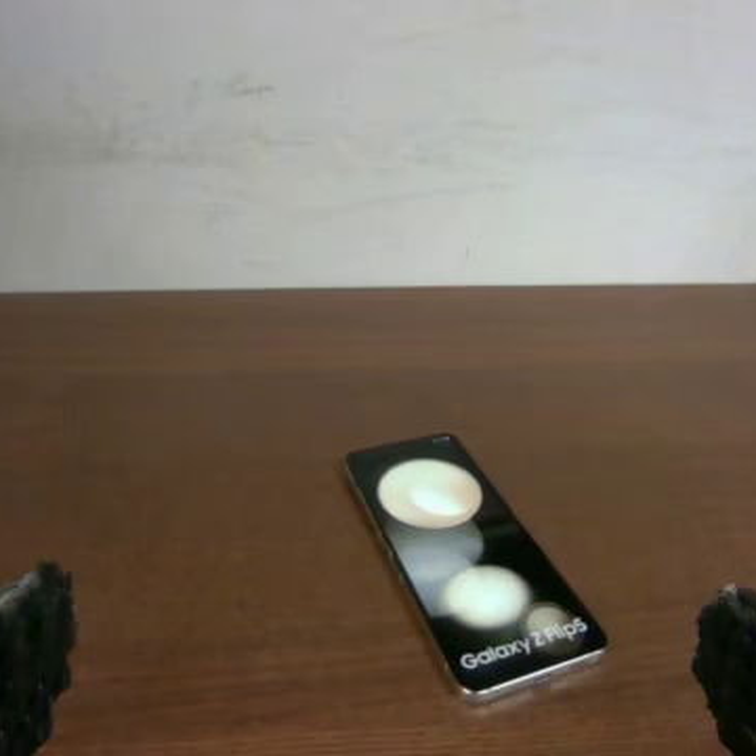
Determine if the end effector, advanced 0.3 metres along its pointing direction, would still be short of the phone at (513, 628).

No

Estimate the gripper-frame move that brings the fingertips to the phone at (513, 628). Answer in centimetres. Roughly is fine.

5 centimetres to the right, 16 centimetres down, 15 centimetres forward

